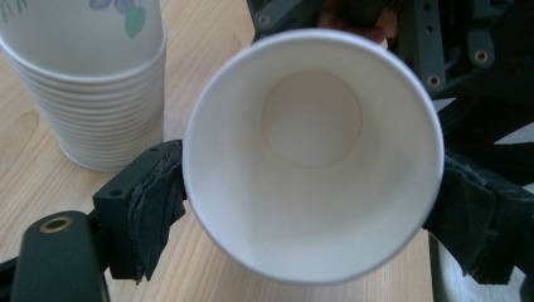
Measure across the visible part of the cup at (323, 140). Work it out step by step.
Real span ≈ 7.0 cm
Edge pixels: (242, 263), (383, 50)
Apparent span = √((383 - 242)² + (263 - 50)²) = 255 px
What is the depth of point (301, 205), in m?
0.102
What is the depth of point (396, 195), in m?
0.087
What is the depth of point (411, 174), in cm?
8.4
